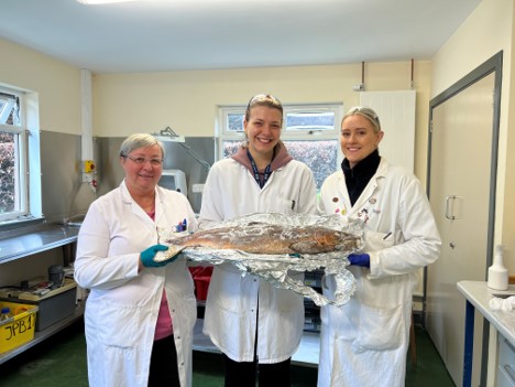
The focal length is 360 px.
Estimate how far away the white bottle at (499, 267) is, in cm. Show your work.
Opposite edges: (498, 244), (497, 290)
True span ≈ 21.9 cm
Span in the image = √((498 − 497)² + (290 − 244)²) = 46 px
Distance = focal length × true span / span in the image = 360 × 21.9 / 46 = 171.4 cm
